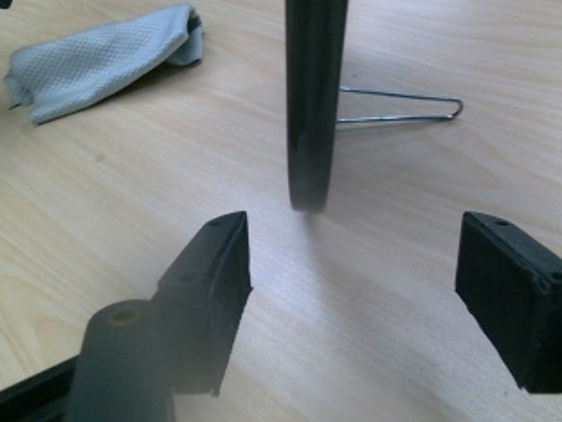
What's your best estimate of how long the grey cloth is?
5.4 inches.

